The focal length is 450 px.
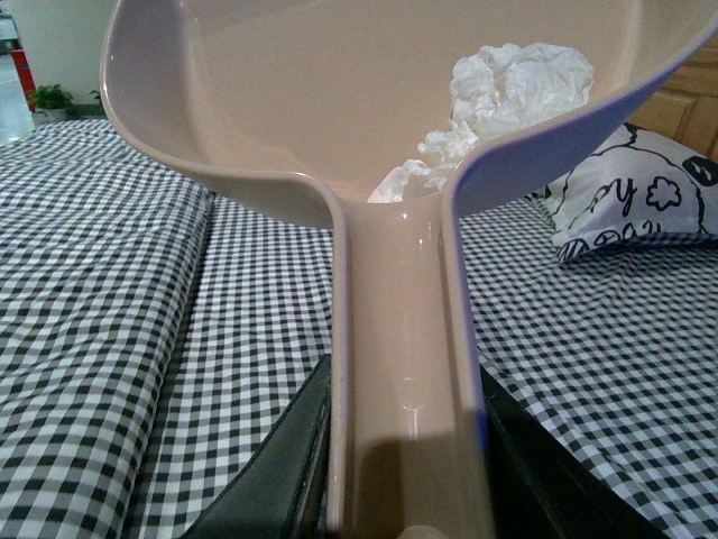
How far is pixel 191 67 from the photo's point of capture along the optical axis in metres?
0.209

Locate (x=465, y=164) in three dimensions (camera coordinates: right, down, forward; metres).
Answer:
(0.022, -0.023, 0.091)

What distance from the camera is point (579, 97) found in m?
0.152

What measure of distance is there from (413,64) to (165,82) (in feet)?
0.355

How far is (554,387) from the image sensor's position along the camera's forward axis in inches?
21.06

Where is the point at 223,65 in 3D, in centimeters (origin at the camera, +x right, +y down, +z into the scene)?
(-6.3, -9.9, 20.9)

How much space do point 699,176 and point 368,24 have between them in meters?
0.891

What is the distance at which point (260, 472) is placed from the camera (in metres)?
0.066

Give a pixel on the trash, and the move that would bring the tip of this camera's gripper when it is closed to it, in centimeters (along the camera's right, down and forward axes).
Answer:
(499,94), offset (4.3, -8.8, 6.2)

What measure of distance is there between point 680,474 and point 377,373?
0.056 meters

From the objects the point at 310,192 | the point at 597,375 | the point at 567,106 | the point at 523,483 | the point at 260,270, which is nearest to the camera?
the point at 523,483

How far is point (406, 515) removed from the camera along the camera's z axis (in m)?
0.078

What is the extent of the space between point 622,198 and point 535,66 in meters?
0.741

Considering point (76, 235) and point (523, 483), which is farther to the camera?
point (76, 235)

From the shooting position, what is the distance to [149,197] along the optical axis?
838mm

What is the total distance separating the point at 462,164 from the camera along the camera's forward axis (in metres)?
0.091

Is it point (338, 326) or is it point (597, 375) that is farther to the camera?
point (597, 375)

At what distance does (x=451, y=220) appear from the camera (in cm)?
9.1

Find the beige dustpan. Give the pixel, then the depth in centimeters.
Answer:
(282,125), 19.5 centimeters
